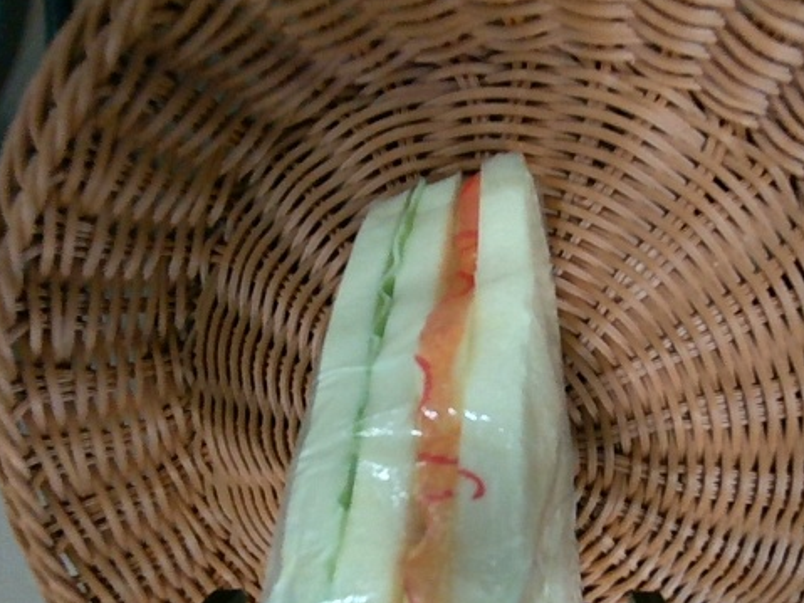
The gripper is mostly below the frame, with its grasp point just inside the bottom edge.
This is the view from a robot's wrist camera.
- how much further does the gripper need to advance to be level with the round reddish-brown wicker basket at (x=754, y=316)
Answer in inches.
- Around 1.0 inches forward.
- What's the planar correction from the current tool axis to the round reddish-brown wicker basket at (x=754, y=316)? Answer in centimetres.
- It's 8.4 centimetres right and 7.0 centimetres up in the gripper's frame.
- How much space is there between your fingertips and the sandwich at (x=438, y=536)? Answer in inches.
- Looks like 1.9 inches.
